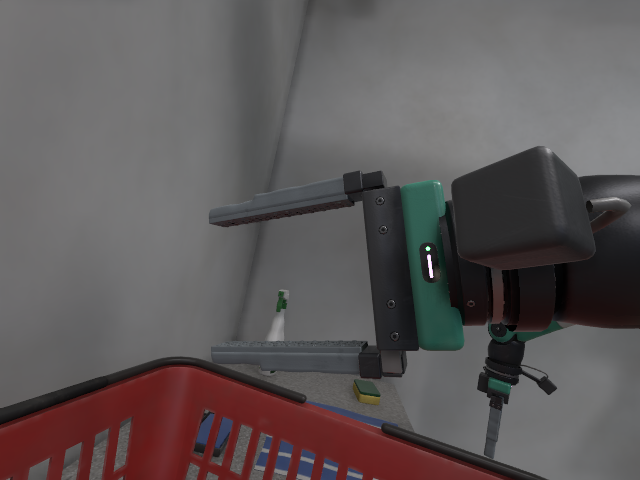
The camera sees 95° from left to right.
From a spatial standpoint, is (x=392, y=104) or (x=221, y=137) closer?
(x=221, y=137)

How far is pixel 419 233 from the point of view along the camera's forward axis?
5.60 inches

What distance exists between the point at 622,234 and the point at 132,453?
415 millimetres

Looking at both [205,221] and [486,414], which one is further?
[486,414]

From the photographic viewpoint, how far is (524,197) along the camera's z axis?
0.217 ft

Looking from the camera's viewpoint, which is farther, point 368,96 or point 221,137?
point 368,96

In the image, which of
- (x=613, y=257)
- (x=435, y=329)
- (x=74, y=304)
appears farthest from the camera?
(x=74, y=304)

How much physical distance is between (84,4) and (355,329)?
42.57 inches

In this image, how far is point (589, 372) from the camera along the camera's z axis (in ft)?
3.463

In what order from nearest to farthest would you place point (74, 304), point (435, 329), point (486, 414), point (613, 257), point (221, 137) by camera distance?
point (613, 257)
point (435, 329)
point (74, 304)
point (221, 137)
point (486, 414)

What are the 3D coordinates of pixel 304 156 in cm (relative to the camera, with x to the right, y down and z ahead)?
(-6.3, -34.1, 120.9)

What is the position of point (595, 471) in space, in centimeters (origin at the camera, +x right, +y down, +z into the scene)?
(95.7, 80.4, 102.6)

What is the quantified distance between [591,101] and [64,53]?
1.594m

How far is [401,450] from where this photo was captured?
27.7cm

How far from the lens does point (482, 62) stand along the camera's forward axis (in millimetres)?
1186

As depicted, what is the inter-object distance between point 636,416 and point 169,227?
1.608m

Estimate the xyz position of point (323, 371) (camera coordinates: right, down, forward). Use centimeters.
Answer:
(0.2, 7.2, 16.3)

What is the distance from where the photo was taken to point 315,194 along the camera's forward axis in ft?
0.578

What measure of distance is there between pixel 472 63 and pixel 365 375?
4.678 feet

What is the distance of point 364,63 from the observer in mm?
1224

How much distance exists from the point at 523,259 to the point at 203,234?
755 mm

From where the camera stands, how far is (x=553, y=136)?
1.139 metres

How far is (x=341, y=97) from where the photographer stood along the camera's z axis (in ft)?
3.999
